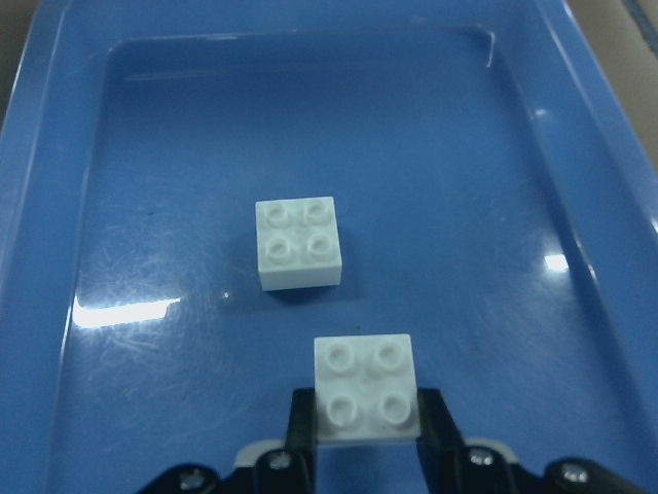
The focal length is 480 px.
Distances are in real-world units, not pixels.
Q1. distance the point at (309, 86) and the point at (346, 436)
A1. 6.9 inches

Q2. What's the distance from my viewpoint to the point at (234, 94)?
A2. 9.5 inches

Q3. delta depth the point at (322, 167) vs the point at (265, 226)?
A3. 1.4 inches

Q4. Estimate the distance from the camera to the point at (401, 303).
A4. 7.7 inches

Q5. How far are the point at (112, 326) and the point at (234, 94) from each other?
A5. 5.0 inches

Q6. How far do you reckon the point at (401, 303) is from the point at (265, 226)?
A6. 2.5 inches

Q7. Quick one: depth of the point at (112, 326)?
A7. 7.2 inches

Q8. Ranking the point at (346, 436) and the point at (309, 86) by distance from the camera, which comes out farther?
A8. The point at (309, 86)

